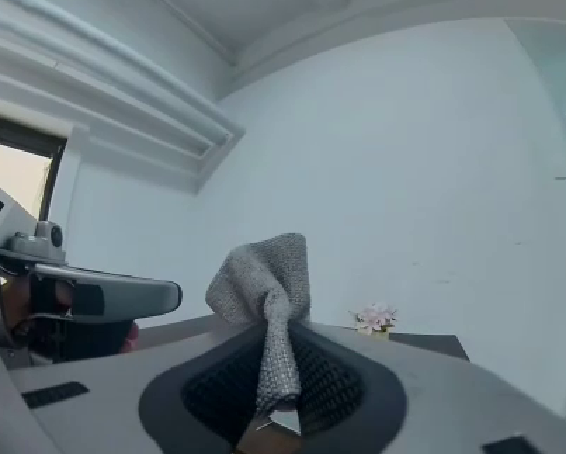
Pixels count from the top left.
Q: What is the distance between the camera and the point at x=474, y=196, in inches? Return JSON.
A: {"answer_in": 31.5}
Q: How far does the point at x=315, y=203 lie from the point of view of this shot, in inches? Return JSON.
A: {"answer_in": 47.6}
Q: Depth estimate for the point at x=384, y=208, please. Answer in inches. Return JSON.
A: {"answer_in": 39.9}
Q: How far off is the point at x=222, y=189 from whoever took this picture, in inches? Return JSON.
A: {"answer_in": 64.4}
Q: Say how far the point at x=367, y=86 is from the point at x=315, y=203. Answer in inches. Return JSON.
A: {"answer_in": 31.9}
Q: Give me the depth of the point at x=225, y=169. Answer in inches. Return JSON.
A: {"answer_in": 65.4}
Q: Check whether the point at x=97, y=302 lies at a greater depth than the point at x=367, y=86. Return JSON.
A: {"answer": false}
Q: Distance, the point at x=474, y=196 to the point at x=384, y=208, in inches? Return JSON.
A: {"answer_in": 17.3}
